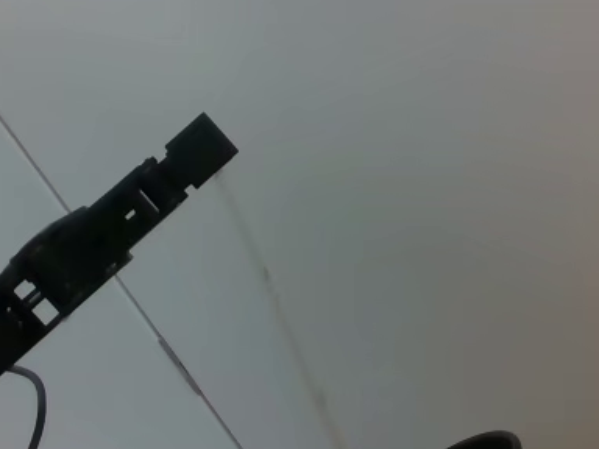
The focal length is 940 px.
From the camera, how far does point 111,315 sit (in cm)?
66.8

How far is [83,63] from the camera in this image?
593 millimetres

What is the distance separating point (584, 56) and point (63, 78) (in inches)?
12.87

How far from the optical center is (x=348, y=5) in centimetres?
49.4

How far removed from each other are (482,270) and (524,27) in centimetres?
13.4

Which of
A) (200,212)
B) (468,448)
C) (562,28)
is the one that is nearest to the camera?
(468,448)

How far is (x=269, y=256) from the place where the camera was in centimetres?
58.0

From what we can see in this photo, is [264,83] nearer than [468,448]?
No

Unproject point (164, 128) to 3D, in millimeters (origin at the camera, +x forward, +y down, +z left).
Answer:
(581, -59, 84)

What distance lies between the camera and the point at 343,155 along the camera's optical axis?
52.8 cm

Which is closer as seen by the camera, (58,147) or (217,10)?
(217,10)

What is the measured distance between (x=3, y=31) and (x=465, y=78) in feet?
1.032

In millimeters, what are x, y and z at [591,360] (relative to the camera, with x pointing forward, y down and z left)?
(506, 72, -154)

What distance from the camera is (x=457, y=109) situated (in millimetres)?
487

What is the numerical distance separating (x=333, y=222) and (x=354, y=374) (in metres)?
0.101

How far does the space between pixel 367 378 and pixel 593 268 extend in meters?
0.159

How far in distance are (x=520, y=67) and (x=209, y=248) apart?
9.16 inches

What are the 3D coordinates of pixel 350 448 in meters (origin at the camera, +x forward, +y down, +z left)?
(0.608, 0.142, -0.032)

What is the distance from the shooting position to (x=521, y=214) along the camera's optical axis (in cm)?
49.3

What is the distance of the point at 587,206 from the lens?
476 millimetres

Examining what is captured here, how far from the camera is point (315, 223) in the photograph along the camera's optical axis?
0.555m

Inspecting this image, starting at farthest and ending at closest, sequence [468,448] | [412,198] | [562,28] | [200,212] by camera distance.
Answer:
[200,212] > [412,198] > [562,28] > [468,448]

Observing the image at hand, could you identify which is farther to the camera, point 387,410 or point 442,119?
point 387,410
